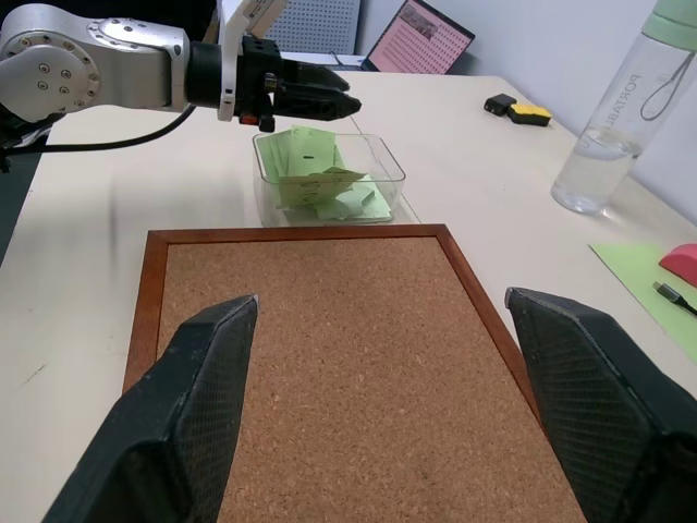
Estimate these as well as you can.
From where this photo was taken, how far away is the point at (215, 271)? 35.3 cm
distance from camera to the point at (290, 267)? 37.0 cm
closer one? the point at (386, 483) / the point at (663, 360) the point at (386, 483)
Tell me how far it is between the point at (215, 271) and the point at (92, 239). 11.4 cm
Depth reading at the point at (92, 239)? 36.5 cm
Give the depth of the point at (84, 314) relative to the camera. 31.0 cm
What's the depth of the point at (637, 491) in this frame? 6.1 cm
